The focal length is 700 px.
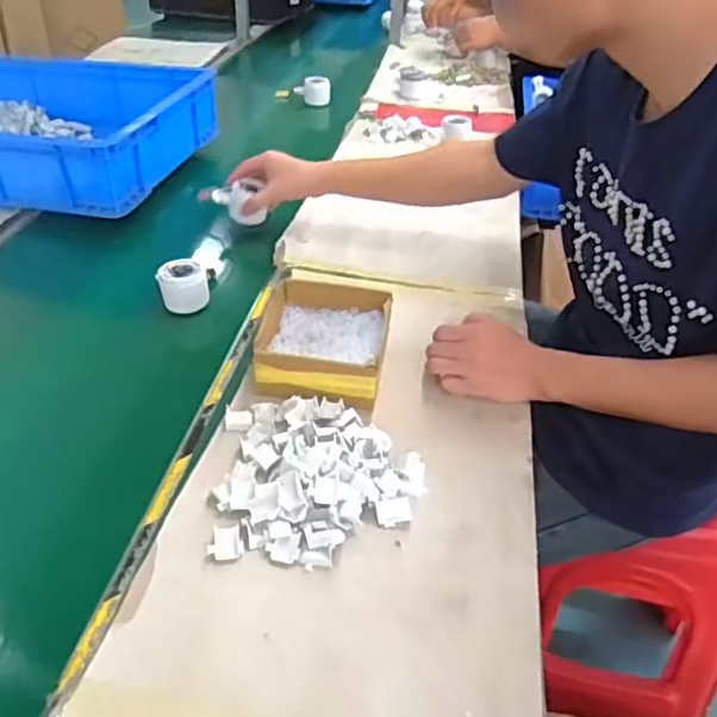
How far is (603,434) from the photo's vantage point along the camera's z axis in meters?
0.801

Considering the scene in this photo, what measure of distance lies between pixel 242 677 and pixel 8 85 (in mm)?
1334

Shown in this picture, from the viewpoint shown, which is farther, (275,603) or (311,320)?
(311,320)

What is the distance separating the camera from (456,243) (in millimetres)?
1045

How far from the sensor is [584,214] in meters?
0.873

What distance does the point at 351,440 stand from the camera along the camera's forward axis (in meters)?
0.675

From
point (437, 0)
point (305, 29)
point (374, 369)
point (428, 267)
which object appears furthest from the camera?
point (305, 29)

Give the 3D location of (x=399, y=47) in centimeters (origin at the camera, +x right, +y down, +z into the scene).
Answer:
(12.3, -93.2, 208.4)

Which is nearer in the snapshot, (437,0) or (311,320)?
(311,320)

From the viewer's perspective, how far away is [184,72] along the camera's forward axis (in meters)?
1.353

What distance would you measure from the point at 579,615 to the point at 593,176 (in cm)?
99.7

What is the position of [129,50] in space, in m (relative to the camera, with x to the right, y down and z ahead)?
(-0.618, -0.829, 1.876)

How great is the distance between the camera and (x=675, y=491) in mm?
775

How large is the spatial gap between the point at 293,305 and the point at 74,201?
0.436 meters

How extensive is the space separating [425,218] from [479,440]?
1.742 feet

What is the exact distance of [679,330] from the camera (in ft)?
2.314

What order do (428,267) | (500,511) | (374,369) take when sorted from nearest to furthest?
(500,511) < (374,369) < (428,267)

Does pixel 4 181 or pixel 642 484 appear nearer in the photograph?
pixel 642 484

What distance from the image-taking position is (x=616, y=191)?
79.2cm

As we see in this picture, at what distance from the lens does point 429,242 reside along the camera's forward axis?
1058 millimetres

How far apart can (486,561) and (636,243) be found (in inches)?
14.65

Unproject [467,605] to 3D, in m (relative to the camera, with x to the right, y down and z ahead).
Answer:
(0.088, 0.200, 0.563)

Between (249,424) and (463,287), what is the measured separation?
40.4 centimetres
